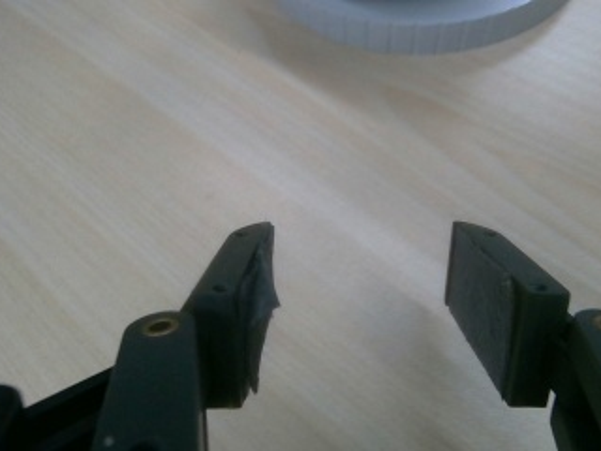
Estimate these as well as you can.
| the point at (10, 62) camera range | 208 mm |
| farthest of the point at (331, 34) and the point at (494, 258) | the point at (331, 34) |
| the point at (278, 382) / the point at (166, 64) distance | 151 mm |
| lens-to-point at (166, 64) distance | 194 mm |
| foreground pick, the point at (278, 382) vs the point at (524, 395) | the point at (524, 395) |
| Euclidean the point at (293, 51)–the point at (331, 34) | 19 mm |
| the point at (293, 51) range from camera | 188 mm |
